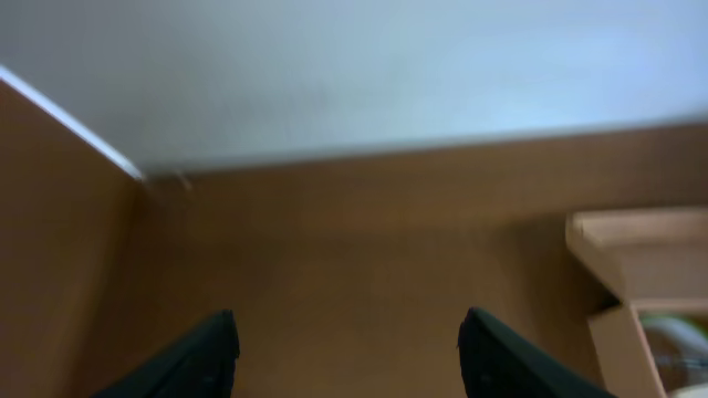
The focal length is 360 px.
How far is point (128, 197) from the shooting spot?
65.7 centimetres

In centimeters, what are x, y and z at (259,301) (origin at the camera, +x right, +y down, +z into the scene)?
(-13.9, 14.8, 52.3)

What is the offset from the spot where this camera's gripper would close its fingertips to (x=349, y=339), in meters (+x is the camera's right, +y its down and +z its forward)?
(-0.007, 0.153, 0.383)

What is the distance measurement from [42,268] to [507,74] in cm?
70.4

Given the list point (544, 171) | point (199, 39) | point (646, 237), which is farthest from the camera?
point (544, 171)

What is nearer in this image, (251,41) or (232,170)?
(251,41)

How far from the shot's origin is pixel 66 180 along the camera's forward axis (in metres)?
0.558

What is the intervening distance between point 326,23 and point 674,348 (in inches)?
21.60

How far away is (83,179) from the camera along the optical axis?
1.924 ft

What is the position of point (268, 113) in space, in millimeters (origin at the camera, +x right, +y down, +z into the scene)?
(-131, -131, 544)

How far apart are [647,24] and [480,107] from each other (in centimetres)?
20.6

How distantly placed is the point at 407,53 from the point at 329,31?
3.97 inches

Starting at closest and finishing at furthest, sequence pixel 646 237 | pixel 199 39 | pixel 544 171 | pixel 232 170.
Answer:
pixel 199 39
pixel 646 237
pixel 544 171
pixel 232 170

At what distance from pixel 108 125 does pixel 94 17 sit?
212mm

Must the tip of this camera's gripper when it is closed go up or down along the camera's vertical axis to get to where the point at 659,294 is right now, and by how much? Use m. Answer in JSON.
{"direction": "down", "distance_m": 0.063}

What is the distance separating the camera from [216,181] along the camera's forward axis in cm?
64.3

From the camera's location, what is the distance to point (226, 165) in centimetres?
65.5

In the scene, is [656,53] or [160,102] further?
[160,102]

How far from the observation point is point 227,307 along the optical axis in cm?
52.6

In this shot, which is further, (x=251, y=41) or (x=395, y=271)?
(x=395, y=271)

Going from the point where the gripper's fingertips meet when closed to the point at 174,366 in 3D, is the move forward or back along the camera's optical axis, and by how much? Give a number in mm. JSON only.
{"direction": "back", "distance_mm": 32}

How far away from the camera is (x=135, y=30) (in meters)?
0.419

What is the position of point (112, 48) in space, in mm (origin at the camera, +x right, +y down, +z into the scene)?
(-301, -189, 441)

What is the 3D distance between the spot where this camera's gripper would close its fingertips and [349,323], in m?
0.416

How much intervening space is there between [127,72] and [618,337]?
0.670 meters

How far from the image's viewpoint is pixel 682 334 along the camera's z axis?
0.409 metres

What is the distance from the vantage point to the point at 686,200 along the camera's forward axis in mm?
494
